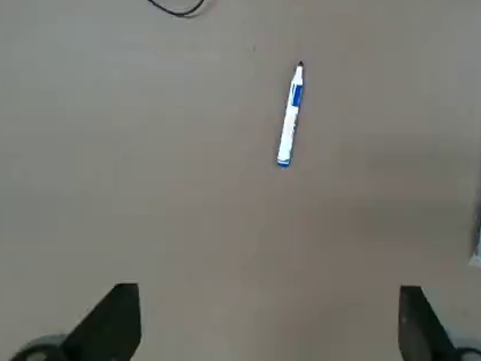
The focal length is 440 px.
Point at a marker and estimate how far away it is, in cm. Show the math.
Position in the image: (297, 84)
Edges: (282, 166), (301, 61)
Size in pixels = √((301 - 282)² + (166 - 61)²) = 107 px
Physical size ≈ 13.7 cm
Distance = focal length × physical size / size in pixels = 440 × 13.7 / 107 = 56.3 cm
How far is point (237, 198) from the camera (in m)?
0.585
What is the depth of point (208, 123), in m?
0.574
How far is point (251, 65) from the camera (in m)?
0.568
